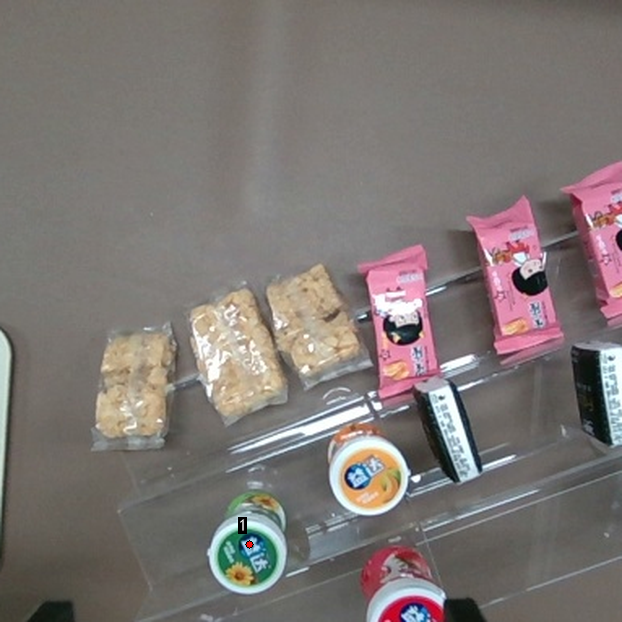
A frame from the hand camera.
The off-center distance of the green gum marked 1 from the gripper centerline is 3.1cm left.
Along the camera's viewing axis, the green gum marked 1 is 44.4cm out.
